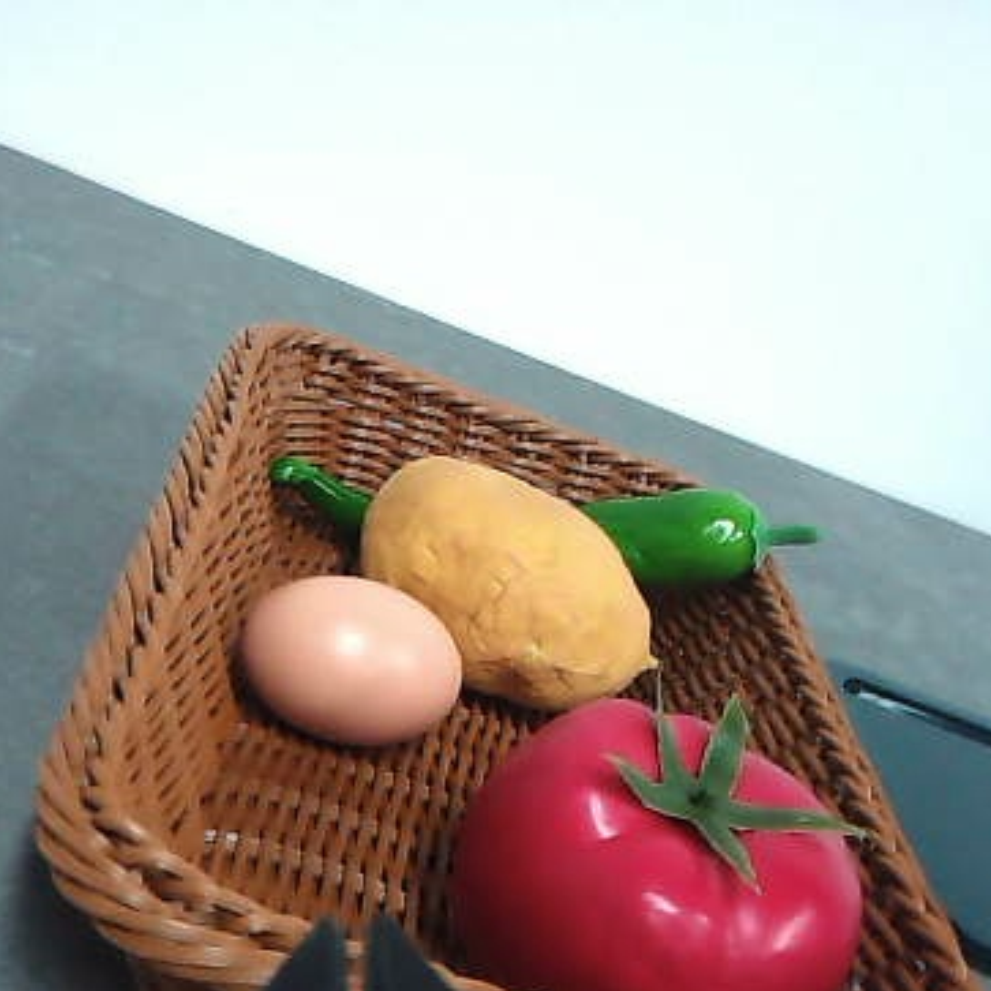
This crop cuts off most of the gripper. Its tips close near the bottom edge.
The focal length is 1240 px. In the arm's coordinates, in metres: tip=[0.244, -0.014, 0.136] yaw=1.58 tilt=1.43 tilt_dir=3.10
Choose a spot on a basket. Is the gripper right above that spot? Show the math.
Basket: at (181, 651)
Going straight down, the gripper lands: below the picture
Gap right in the picture ≈ -0.021 m
Gap up in the picture ≈ 0.145 m
Picture right, in the arm's axes = (cos(yaw), sin(yaw)) = (cos(1.58), sin(1.58)) = (-0.009, 1.000)
Picture up, in the arm's axes = (-sin(yaw), cos(yaw)) = (-1.000, -0.009)
Move = gap right × picture right + gap up × picture up = -0.021 × (-0.009, 1.000) + 0.145 × (-1.000, -0.009) = (-0.145, -0.022) m
New position = tip + move = (0.244, -0.014) + (-0.145, -0.022) = (0.099, -0.036) m
Distance to move = √((-0.145)² + (-0.022)²) = 0.147 m
Lined up (within 0.02 m)? 0.147 ≥ 0.02, so no
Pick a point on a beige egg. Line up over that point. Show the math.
Beige egg: at (350, 659)
Going straight down, the gripper lands: below the picture
Gap right in the picture ≈ 0.021 m
Gap up in the picture ≈ 0.178 m
Picture right, in the arm's axes = (cos(yaw), sin(yaw)) = (cos(1.58), sin(1.58)) = (-0.009, 1.000)
Picture up, in the arm's axes = (-sin(yaw), cos(yaw)) = (-1.000, -0.009)
Move = gap right × picture right + gap up × picture up = 0.021 × (-0.009, 1.000) + 0.178 × (-1.000, -0.009) = (-0.178, 0.019) m
New position = tip + move = (0.244, -0.014) + (-0.178, 0.019) = (0.066, 0.005) m
Distance to move = √((-0.178)² + 0.019²) = 0.179 m
Lined up to begin with (within 0.02 m)? 0.179 ≥ 0.02, so no
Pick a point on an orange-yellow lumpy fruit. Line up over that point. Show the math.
Orange-yellow lumpy fruit: at (514, 580)
Going straight down, the gripper lands: below the picture
Gap right in the picture ≈ 0.063 m
Gap up in the picture ≈ 0.219 m
Picture right, in the arm's axes = (cos(yaw), sin(yaw)) = (cos(1.58), sin(1.58)) = (-0.009, 1.000)
Picture up, in the arm's axes = (-sin(yaw), cos(yaw)) = (-1.000, -0.009)
Move = gap right × picture right + gap up × picture up = 0.063 × (-0.009, 1.000) + 0.219 × (-1.000, -0.009) = (-0.220, 0.061) m
New position = tip + move = (0.244, -0.014) + (-0.220, 0.061) = (0.024, 0.047) m
Distance to move = √((-0.220)² + 0.061²) = 0.228 m
Lined up to begin with (within 0.02 m)? 0.228 ≥ 0.02, so no
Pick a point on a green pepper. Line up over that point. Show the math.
Green pepper: at (683, 533)
Going straight down, the gripper lands: below the picture
Gap right in the picture ≈ 0.125 m
Gap up in the picture ≈ 0.279 m
Picture right, in the arm's axes = (cos(yaw), sin(yaw)) = (cos(1.58), sin(1.58)) = (-0.009, 1.000)
Picture up, in the arm's axes = (-sin(yaw), cos(yaw)) = (-1.000, -0.009)
Move = gap right × picture right + gap up × picture up = 0.125 × (-0.009, 1.000) + 0.279 × (-1.000, -0.009) = (-0.280, 0.122) m
New position = tip + move = (0.244, -0.014) + (-0.280, 0.122) = (-0.036, 0.108) m
Distance to move = √((-0.280)² + 0.122²) = 0.305 m
Lined up to begin with (within 0.02 m)? 0.305 ≥ 0.02, so no
